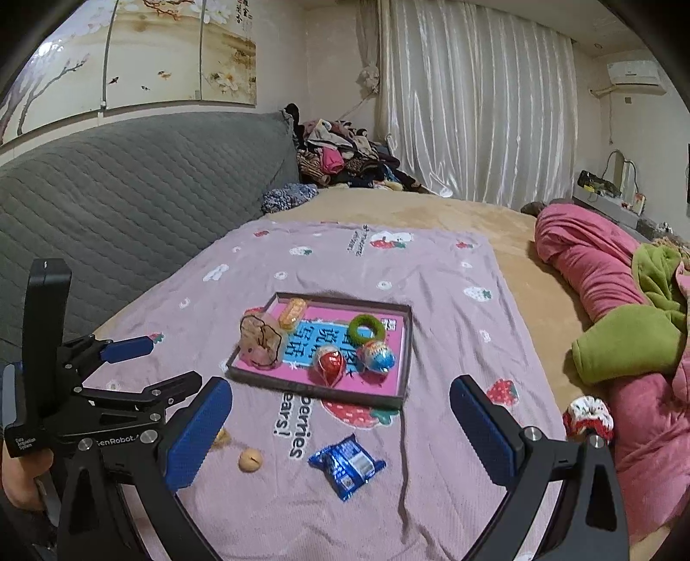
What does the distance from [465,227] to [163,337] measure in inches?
44.74

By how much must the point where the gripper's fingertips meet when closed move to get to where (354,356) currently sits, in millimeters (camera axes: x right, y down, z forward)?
(20, 61, 337)

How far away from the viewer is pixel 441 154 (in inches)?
81.76

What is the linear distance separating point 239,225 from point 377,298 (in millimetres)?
868

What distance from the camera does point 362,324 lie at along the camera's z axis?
0.528 meters

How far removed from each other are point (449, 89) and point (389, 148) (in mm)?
878

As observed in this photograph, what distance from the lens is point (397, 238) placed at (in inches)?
34.73

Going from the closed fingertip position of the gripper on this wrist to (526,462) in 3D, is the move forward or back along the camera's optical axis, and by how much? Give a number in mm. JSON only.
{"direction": "back", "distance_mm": 76}

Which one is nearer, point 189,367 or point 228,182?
point 189,367

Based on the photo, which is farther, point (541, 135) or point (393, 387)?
point (541, 135)

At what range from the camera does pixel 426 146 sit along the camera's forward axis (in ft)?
6.767

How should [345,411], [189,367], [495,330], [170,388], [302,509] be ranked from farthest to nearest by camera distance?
[495,330]
[189,367]
[345,411]
[302,509]
[170,388]

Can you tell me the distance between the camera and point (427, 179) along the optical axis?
85.59 inches

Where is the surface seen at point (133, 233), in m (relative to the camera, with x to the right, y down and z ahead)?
(-0.660, -0.217, 0.624)

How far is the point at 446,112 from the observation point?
6.048ft

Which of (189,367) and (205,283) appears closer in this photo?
(189,367)

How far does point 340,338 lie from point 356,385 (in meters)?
0.113

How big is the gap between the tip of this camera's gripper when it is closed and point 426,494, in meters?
0.251

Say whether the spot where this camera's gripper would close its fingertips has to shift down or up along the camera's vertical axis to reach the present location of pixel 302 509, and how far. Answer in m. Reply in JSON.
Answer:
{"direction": "down", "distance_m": 0.209}

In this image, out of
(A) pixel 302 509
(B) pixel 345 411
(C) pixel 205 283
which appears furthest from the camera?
(C) pixel 205 283

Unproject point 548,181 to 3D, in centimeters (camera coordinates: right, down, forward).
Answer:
(219.0, -127.8, 196.9)

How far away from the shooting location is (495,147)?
1.932 metres

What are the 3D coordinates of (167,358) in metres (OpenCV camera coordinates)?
(-0.357, 0.115, 0.444)

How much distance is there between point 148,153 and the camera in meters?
0.619

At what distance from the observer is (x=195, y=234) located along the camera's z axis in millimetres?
892

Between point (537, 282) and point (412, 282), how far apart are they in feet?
1.383

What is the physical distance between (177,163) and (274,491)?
105.4 cm
